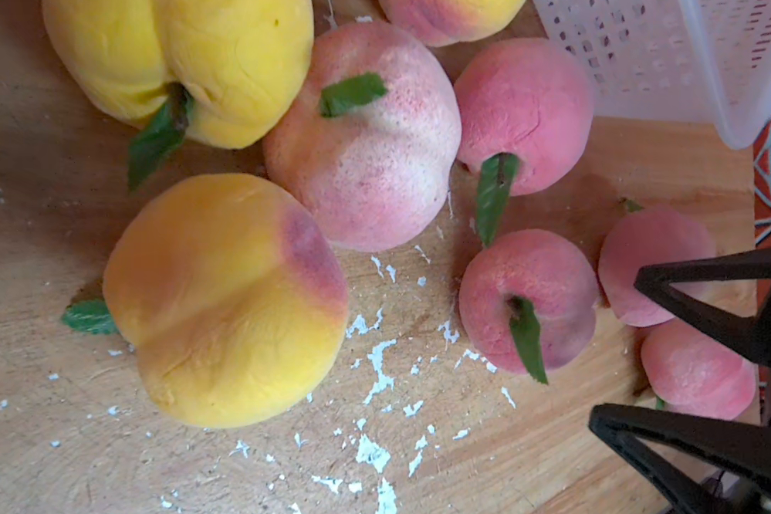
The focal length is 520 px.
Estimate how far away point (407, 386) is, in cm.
28.3
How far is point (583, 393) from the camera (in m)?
0.39
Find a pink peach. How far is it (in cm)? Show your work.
Pixel: (532, 266)
Edge pixels: (459, 308), (597, 293)
Apparent size = √((597 - 459)² + (308 - 293)²) = 139 px
Real size ≈ 7.4 cm
Depth = focal length × real size / apparent size = 520 × 7.4 / 139 = 27.7 cm
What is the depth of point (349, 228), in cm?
19.5
